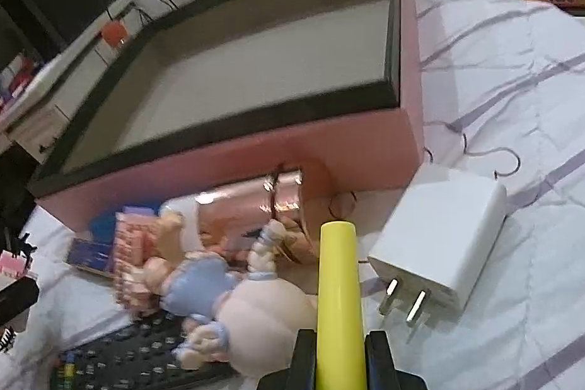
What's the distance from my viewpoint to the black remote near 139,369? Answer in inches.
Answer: 6.6 in
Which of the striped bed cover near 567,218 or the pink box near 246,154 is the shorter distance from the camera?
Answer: The striped bed cover
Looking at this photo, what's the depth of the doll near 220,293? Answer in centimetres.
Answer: 14.8 cm
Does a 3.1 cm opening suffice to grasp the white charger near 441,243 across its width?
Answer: No
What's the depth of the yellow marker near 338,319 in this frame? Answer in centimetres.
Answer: 11.1 cm
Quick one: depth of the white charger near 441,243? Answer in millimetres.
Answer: 139 mm
